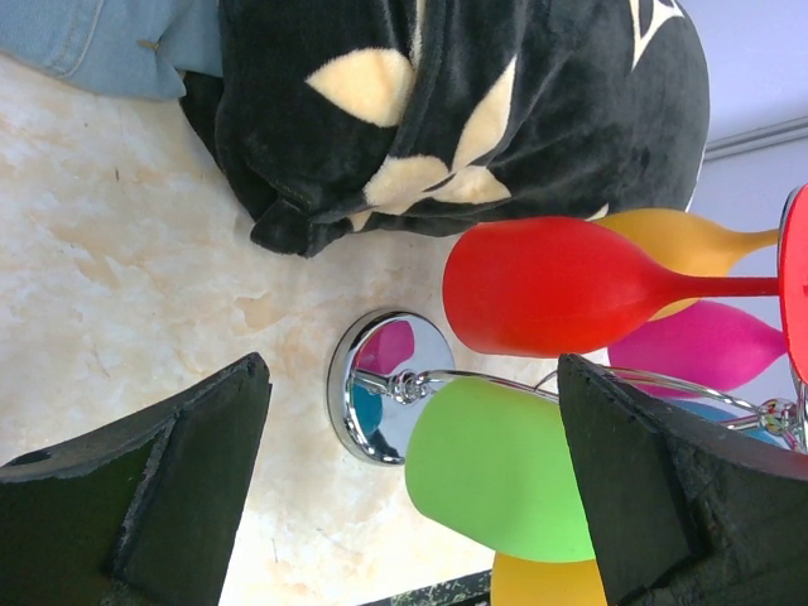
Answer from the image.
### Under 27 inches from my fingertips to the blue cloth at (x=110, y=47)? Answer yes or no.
Yes.

